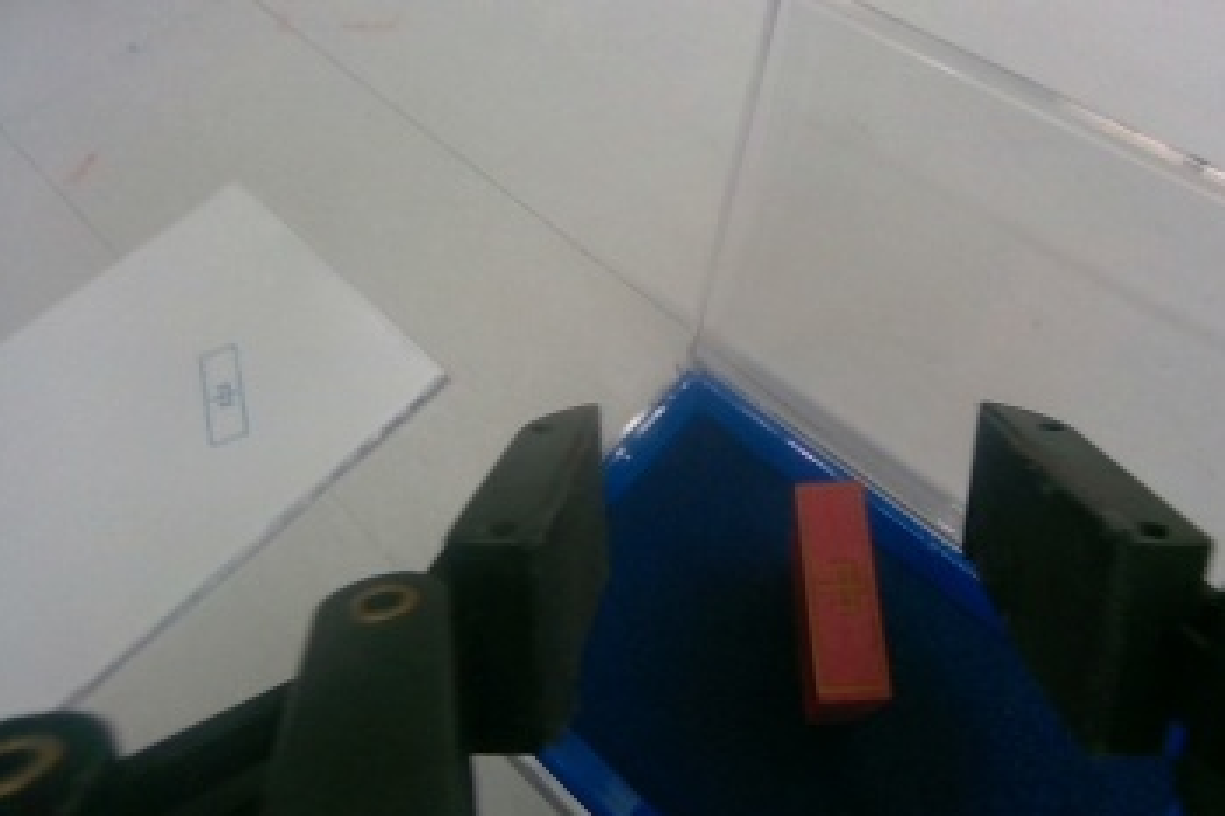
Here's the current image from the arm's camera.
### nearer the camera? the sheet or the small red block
I'd say the small red block.

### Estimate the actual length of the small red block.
I make the small red block about 0.039 m.

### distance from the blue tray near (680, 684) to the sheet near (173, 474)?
~0.141 m

